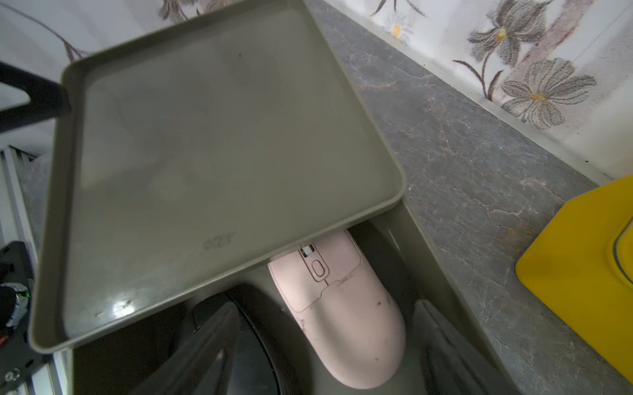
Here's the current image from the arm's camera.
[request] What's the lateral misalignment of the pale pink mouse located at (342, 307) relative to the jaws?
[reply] 12 millimeters right
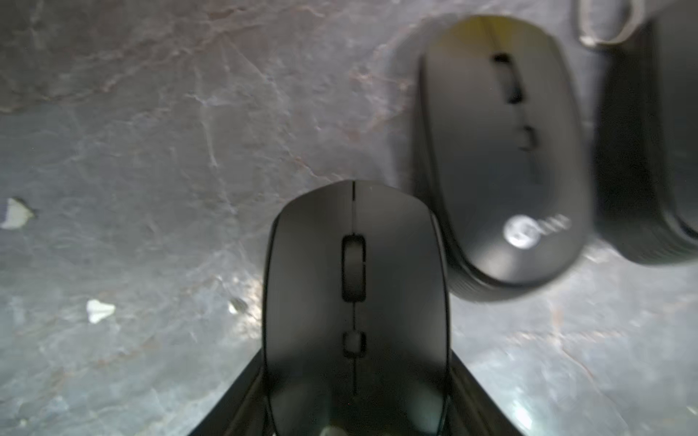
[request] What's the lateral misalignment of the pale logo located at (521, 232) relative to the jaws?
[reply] 54 millimeters right
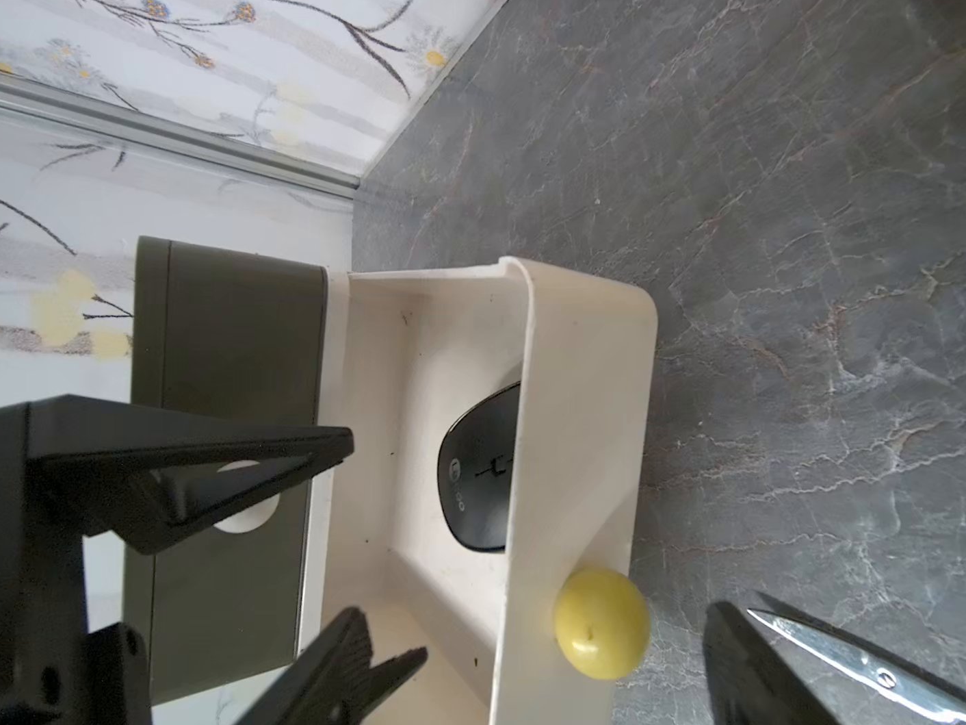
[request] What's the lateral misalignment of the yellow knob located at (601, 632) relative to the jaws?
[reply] 20 millimeters right
